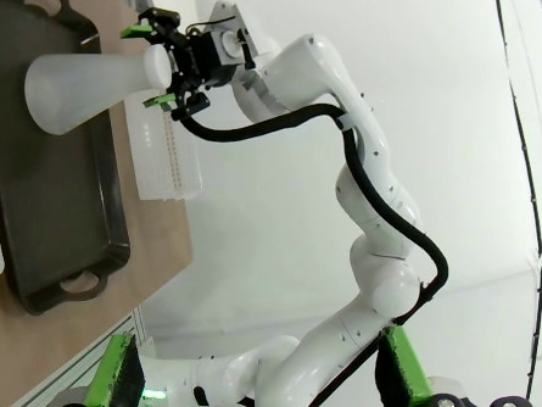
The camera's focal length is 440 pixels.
Which of these is closer to the viewer: point (91, 50) or point (478, 162)? Reply in plain English.
=> Point (91, 50).
Give the depth of point (177, 321) relative to the camera. Reply in plain English.
=> Close to 1.88 m.
Would you say point (130, 190) is behind point (297, 317), depth-wise, from the camera's view? True or false?
=> false
For this image, determine the depth of point (166, 127). Reply in plain English.
=> Close to 0.81 m.
From the camera, how far is point (436, 133)? Reply in plain English.
=> 1.66 m or so.
